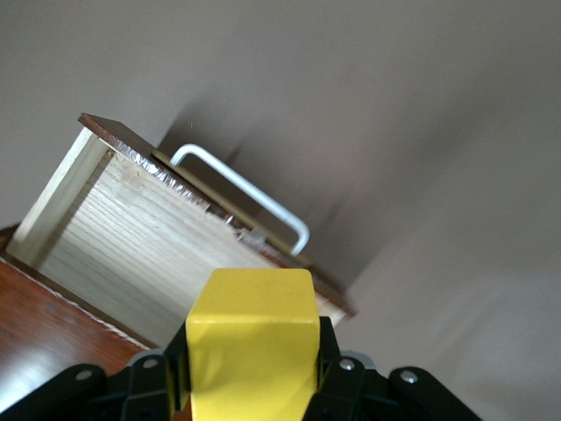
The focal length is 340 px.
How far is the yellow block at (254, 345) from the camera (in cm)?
13.1
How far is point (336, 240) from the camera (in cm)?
52.0
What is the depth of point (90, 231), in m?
0.393
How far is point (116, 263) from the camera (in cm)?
40.1
